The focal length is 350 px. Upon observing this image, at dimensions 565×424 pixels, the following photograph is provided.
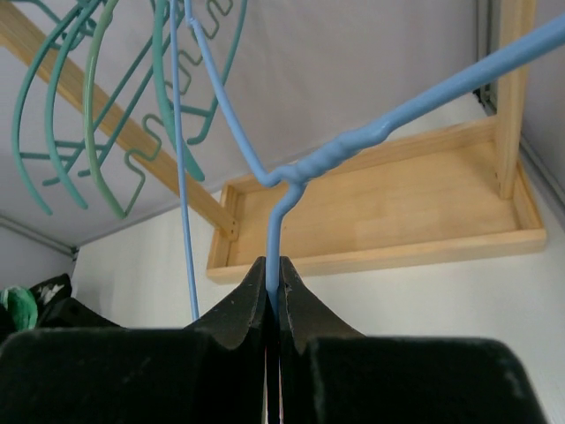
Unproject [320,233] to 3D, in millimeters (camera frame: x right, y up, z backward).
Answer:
(73, -36, -675)

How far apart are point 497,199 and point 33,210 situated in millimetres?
1079

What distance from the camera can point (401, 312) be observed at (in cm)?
54.2

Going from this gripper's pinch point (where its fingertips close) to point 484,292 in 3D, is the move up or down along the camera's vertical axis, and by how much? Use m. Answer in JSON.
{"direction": "down", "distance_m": 0.094}

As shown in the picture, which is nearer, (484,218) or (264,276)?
(264,276)

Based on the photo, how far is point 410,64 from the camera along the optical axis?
0.672 meters

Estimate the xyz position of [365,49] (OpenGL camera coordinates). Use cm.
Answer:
(15.6, 30.9, -64.0)

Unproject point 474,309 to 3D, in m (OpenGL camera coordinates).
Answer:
(0.280, -0.138, -0.499)

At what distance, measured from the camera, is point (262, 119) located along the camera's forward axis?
0.750 metres

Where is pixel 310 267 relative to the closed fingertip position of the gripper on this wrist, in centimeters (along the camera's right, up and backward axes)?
(5.3, -7.2, -46.1)

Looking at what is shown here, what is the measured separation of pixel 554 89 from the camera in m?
0.496

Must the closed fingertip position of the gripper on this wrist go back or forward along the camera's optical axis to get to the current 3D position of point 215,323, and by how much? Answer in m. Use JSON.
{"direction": "back", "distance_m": 0.071}

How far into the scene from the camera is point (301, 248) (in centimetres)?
67.7

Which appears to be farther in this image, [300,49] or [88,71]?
[300,49]

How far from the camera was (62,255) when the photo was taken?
3.438ft

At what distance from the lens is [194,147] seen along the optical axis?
2.624 feet

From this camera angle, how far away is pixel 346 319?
57.4cm

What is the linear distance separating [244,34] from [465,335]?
59.4 cm

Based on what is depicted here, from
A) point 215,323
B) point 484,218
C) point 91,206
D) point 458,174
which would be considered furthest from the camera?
point 91,206

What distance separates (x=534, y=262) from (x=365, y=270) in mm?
246

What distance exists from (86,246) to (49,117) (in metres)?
0.787

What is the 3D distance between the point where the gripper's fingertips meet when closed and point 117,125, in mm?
420

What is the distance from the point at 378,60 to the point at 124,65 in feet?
1.549

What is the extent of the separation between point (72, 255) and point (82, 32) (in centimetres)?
87.7

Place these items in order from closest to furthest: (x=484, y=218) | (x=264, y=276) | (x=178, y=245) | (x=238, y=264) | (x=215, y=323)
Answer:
(x=215, y=323) → (x=264, y=276) → (x=484, y=218) → (x=238, y=264) → (x=178, y=245)

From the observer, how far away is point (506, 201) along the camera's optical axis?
551 millimetres

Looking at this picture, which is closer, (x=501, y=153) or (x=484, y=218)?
(x=501, y=153)
